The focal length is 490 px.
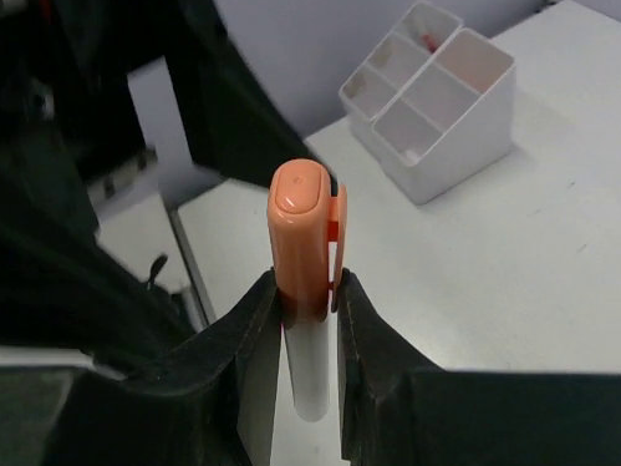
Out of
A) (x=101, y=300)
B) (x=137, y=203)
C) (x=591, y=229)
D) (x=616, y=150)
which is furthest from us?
(x=137, y=203)

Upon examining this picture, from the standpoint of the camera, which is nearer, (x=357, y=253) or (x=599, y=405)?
(x=599, y=405)

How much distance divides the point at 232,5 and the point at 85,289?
55.9 cm

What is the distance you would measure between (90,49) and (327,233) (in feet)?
0.39

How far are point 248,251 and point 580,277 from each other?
0.38 meters

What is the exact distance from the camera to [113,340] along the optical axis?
0.15m

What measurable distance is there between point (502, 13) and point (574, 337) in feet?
1.90

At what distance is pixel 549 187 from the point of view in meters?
0.55

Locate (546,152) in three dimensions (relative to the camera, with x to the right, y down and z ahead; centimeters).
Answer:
(29.0, -9.8, 58.3)

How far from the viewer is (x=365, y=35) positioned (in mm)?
712

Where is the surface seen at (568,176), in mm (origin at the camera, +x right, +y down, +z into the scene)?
(300, -66, 553)

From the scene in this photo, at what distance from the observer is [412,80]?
1.894 ft

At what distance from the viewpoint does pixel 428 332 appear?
493mm

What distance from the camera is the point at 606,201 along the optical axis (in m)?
0.52

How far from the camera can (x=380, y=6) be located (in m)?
0.69

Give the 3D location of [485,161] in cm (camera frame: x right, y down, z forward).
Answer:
(21.4, -8.7, 58.5)

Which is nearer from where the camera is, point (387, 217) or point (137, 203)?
point (387, 217)

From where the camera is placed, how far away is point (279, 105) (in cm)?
72.9

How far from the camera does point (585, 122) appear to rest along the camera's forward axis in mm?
592

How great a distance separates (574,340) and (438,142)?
0.783 ft

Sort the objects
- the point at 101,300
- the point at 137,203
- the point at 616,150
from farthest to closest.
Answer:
the point at 137,203
the point at 616,150
the point at 101,300

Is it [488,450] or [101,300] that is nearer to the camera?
[488,450]

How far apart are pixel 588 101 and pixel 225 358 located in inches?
26.59
